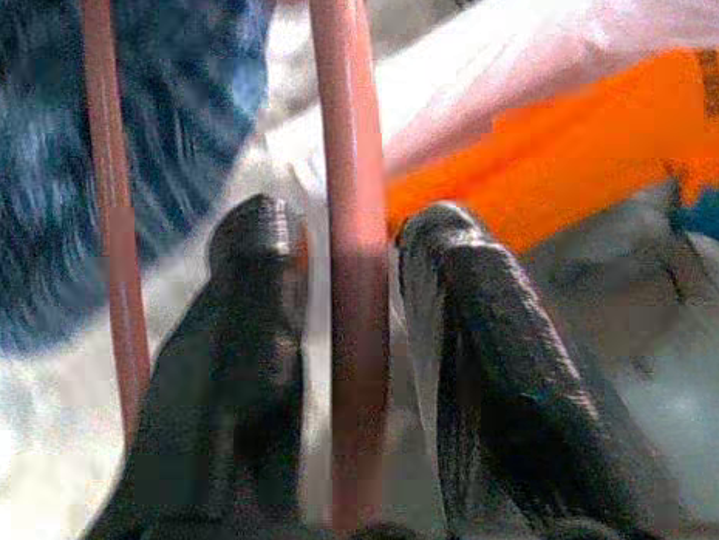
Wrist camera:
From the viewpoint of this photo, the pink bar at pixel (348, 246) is 8cm away.
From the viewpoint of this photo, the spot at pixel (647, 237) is 105cm away.
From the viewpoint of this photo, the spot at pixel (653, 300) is 91cm away.
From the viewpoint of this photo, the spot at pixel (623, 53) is 78cm away.
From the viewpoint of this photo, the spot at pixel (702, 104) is 73cm away.
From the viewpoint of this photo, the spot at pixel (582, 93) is 79cm away.
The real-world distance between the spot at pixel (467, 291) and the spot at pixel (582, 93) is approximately 80cm.
